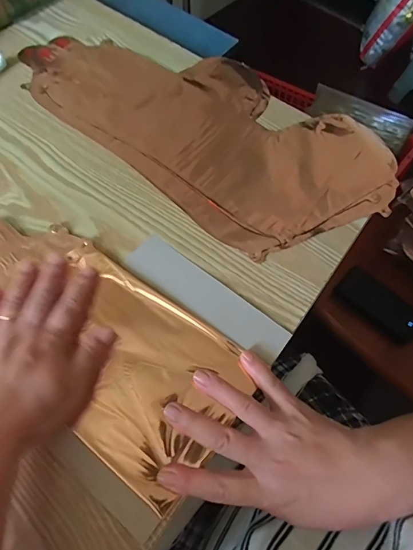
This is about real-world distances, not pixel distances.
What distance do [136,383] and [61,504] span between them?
0.097 m

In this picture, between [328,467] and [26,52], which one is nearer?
[328,467]

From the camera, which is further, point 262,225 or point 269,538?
point 262,225

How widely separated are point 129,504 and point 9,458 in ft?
0.294

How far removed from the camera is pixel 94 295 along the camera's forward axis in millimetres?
341

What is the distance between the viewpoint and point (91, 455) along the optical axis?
285mm

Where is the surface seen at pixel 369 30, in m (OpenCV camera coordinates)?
(0.763, -1.142, 1.778)

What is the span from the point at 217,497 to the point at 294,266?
0.208 m

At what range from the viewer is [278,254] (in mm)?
373

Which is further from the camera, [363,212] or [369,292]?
[369,292]

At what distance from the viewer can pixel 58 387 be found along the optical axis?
277mm

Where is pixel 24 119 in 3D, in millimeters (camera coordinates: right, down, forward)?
(-207, -178, 435)

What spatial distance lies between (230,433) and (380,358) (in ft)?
1.621

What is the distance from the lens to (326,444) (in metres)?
0.272

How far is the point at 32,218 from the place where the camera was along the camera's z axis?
376 mm

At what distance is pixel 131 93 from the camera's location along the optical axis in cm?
46.4

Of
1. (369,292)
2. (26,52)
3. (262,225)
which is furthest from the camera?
(369,292)

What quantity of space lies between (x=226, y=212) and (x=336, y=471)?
24.7cm

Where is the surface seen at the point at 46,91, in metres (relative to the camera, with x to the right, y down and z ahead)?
(-0.191, -0.220, 0.456)

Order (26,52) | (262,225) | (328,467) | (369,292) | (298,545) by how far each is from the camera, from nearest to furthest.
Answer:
(328,467) → (298,545) → (262,225) → (26,52) → (369,292)

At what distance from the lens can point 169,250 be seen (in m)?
0.369

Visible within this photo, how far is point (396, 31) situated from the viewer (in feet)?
5.530

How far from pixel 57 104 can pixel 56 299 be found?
0.258 meters
